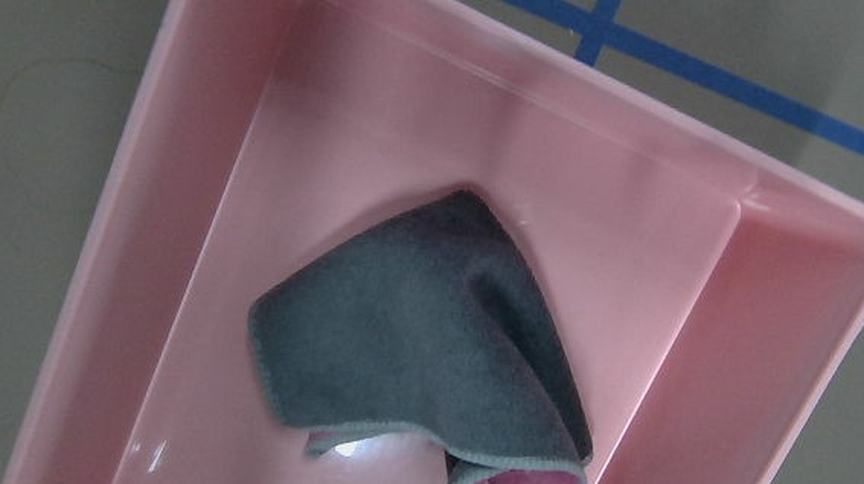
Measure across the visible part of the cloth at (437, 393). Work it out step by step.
Actual size: about 13.4 cm
Endpoints: (306, 447), (560, 344)
Apparent size = sqrt((560 - 306)^2 + (447 - 344)^2) = 274 px
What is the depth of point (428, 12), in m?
0.23
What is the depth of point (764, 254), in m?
0.31
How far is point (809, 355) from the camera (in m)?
0.26
